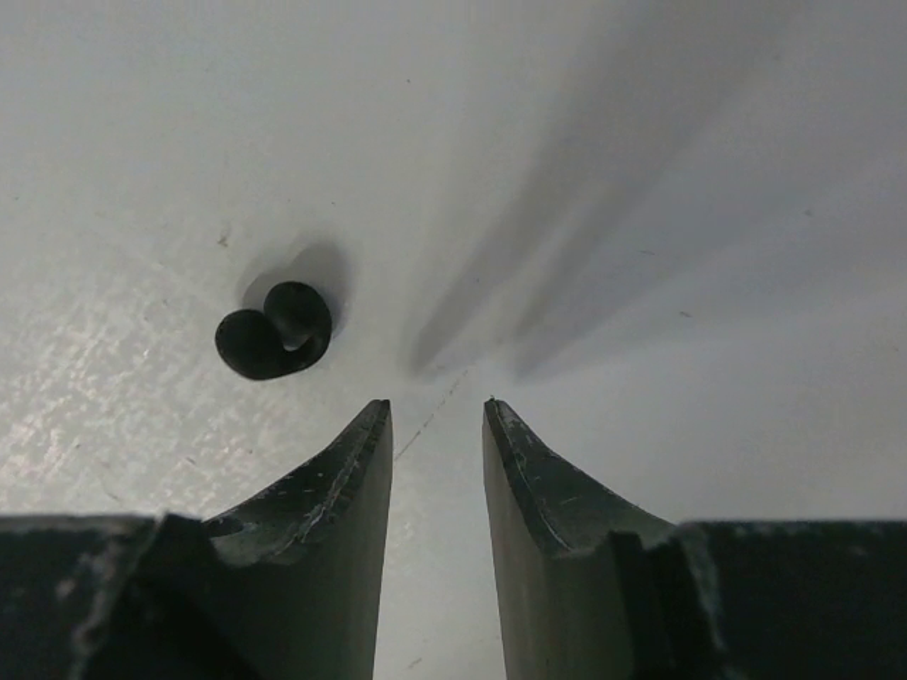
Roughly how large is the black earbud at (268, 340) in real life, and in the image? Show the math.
Actual size: about 2.7 cm
Edges: (229, 365), (327, 305)
Size in pixels = sqrt((327 - 229)^2 + (365 - 305)^2) = 115 px
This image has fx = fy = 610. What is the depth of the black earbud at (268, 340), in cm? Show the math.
Depth = focal length * actual size / size in pixels = 610 * 2.7 / 115 = 14.3 cm
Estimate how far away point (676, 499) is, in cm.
18.1
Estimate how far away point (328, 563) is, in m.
0.06
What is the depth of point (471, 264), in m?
0.14
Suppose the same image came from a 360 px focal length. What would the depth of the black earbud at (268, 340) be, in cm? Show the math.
Depth = focal length * actual size / size in pixels = 360 * 2.7 / 115 = 8.5 cm
